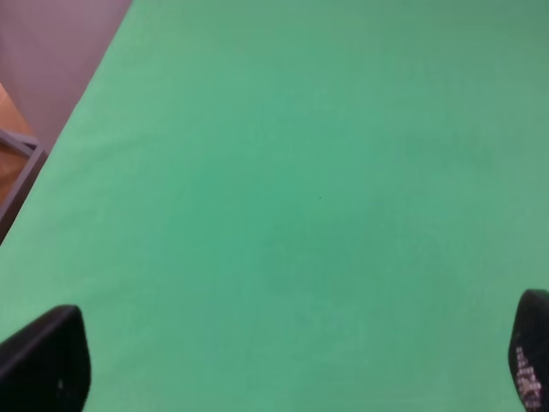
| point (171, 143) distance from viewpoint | 49 cm |
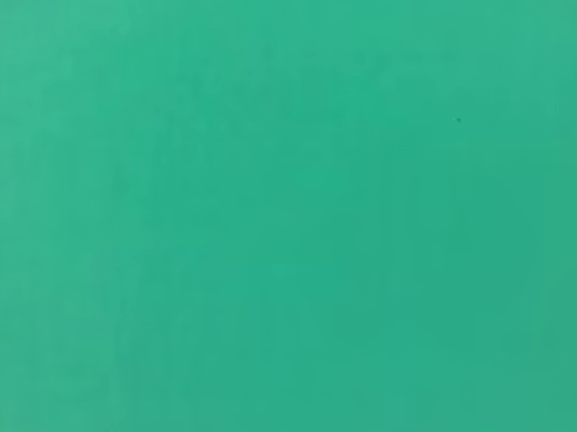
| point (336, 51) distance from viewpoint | 47 cm |
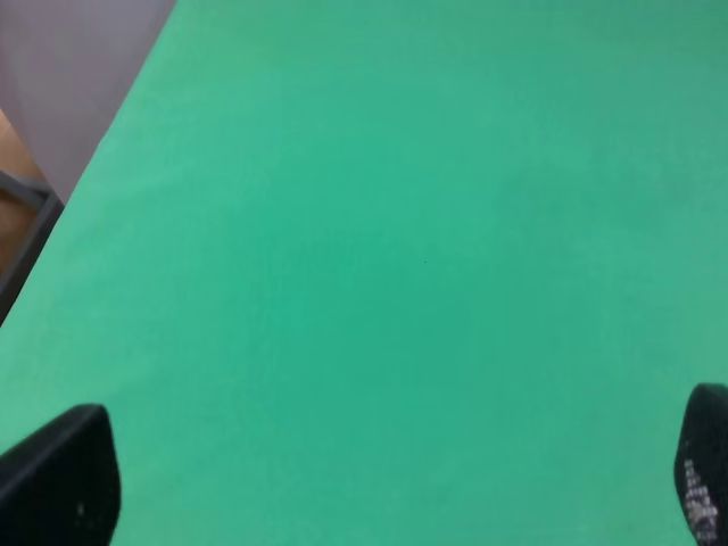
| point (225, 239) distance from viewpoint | 46 cm |
